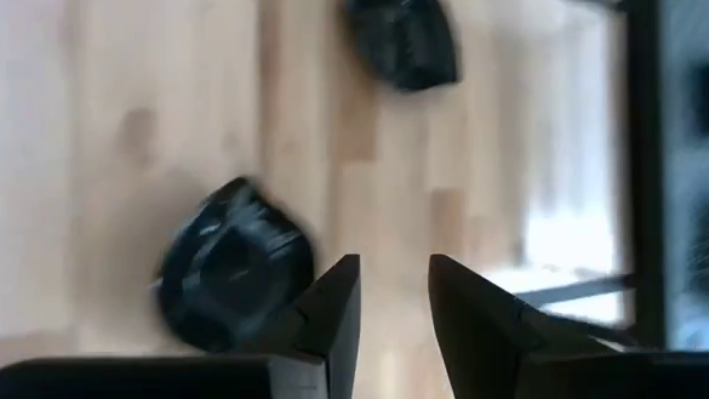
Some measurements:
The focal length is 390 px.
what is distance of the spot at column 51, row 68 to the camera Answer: 7.7 inches
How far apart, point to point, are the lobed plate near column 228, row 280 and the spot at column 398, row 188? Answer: 5.3 inches
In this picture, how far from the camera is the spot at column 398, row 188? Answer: 11.3 inches
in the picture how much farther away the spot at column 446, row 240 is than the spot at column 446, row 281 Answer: 8.6 inches
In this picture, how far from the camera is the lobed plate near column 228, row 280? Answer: 8.2 inches
